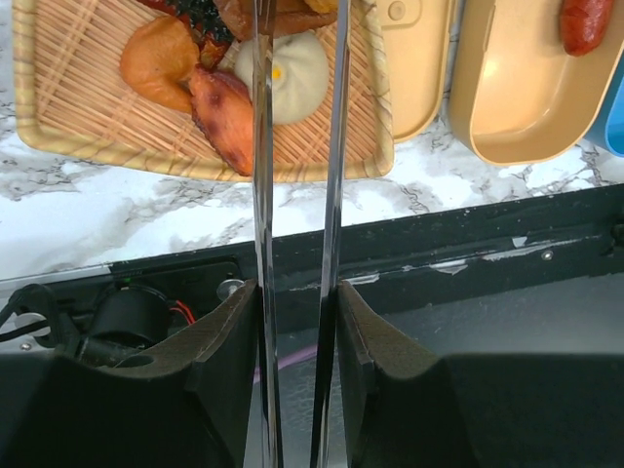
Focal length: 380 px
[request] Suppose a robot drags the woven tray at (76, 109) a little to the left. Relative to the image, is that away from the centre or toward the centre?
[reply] Away from the centre.
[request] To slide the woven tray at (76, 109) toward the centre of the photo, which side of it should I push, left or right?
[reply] Left.
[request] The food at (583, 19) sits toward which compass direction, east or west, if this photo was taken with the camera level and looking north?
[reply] East.
